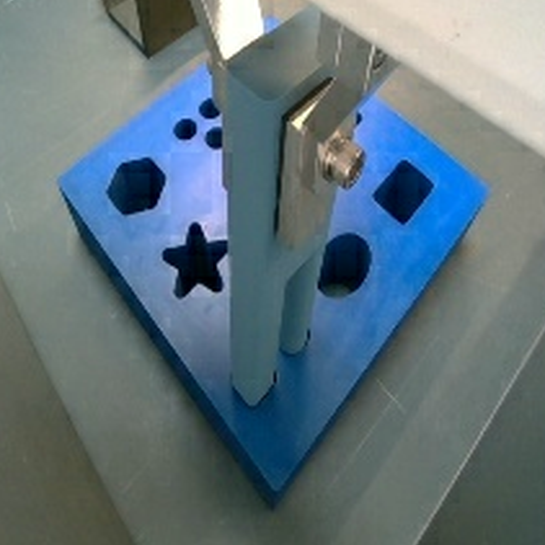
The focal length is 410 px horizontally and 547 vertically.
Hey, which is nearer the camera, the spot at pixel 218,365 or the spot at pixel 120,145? That would be the spot at pixel 218,365.
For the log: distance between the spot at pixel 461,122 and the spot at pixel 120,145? About 12.7 in.
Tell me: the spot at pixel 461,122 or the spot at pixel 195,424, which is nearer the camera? The spot at pixel 195,424.
